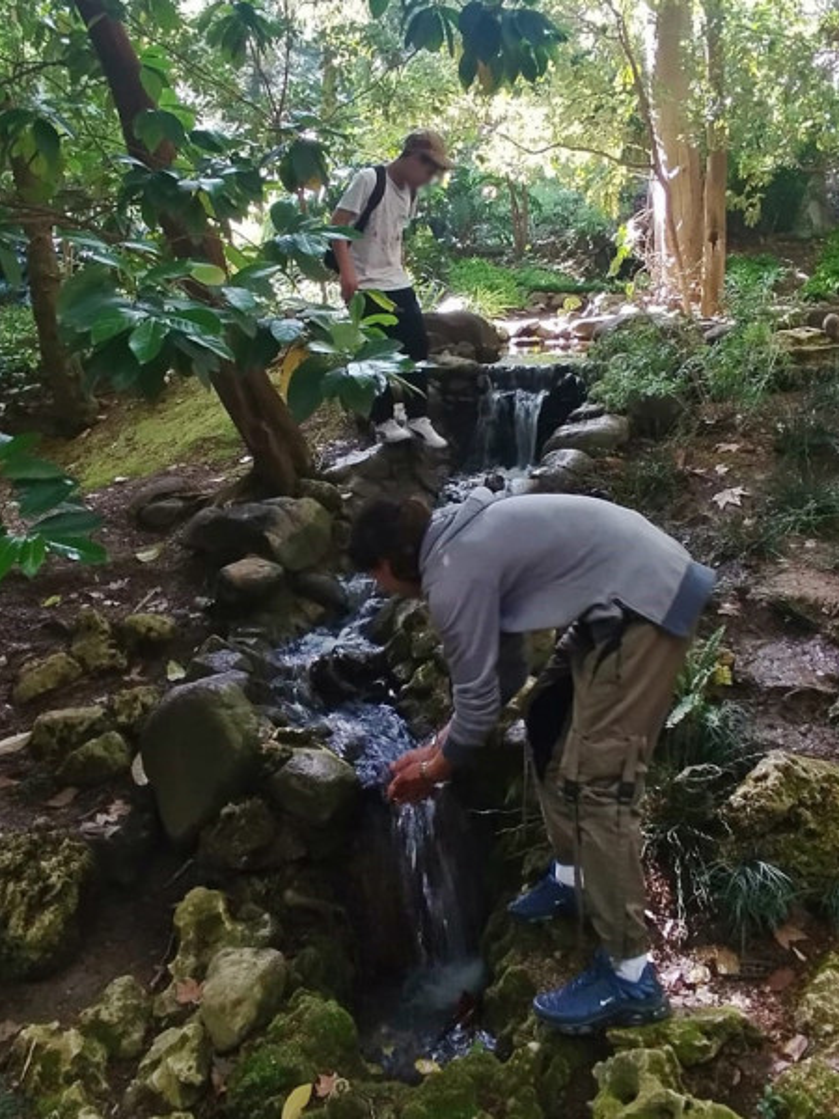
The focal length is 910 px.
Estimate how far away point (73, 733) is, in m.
4.301
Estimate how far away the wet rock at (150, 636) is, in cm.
510.2
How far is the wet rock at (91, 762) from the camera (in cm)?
414.8
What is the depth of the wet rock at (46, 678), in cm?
476.6
